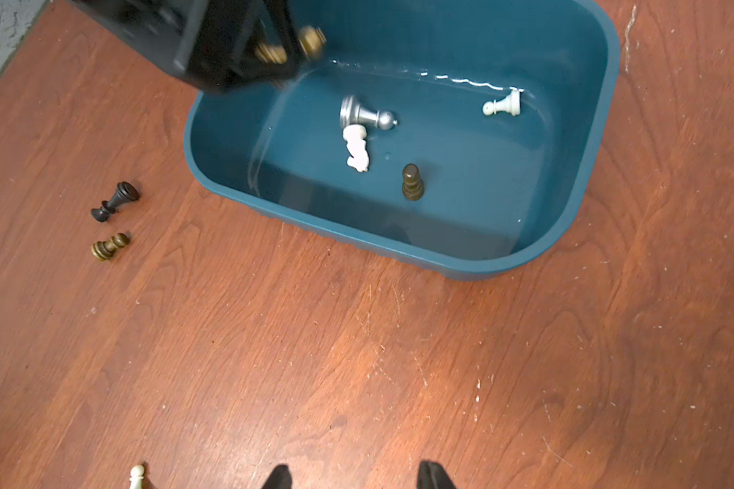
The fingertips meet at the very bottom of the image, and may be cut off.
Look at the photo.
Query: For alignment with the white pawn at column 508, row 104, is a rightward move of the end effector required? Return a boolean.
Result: true
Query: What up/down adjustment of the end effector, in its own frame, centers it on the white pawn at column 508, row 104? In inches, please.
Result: The gripper should go 3.3 inches up.
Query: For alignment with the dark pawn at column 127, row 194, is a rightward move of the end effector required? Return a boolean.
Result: false
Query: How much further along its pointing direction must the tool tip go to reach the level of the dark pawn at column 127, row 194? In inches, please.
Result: It's 10.1 inches.
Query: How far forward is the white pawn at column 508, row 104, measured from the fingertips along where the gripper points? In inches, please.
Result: Around 8.3 inches forward.
